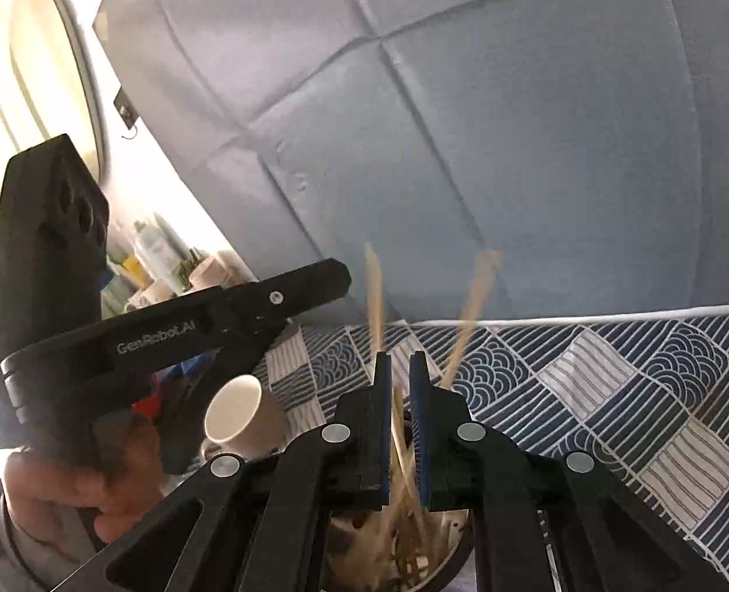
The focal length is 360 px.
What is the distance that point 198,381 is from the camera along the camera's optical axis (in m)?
0.496

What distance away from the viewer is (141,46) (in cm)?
29.7

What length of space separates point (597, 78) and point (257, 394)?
1.512ft

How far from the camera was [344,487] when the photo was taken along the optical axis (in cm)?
7.1

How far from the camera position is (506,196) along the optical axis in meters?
0.263

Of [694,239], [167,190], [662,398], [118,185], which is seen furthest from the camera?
[118,185]

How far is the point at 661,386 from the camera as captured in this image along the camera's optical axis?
227 mm

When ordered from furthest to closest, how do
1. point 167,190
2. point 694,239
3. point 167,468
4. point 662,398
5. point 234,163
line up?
point 167,190, point 167,468, point 234,163, point 662,398, point 694,239

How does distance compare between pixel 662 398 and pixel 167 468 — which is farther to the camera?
pixel 167 468

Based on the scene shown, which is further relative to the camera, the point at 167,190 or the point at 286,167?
the point at 167,190

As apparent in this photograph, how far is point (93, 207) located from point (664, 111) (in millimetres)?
345

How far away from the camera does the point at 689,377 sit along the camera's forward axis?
212 mm

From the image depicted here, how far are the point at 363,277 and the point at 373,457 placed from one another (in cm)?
35.8

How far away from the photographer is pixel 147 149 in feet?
1.476

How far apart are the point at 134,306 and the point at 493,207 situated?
2.768 feet

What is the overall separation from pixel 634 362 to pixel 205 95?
20.54 inches

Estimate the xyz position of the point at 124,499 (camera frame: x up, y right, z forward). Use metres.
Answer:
(-0.085, -0.101, 0.105)

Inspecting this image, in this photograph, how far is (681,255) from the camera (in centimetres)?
21.2

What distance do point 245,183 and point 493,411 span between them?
0.375 metres

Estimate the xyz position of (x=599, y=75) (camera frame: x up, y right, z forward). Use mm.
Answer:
(140, 148, 157)

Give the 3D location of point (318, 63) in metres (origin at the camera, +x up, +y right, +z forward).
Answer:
(0.188, -0.041, 0.245)

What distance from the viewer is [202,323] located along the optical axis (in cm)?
10.1

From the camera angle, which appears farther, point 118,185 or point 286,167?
point 118,185
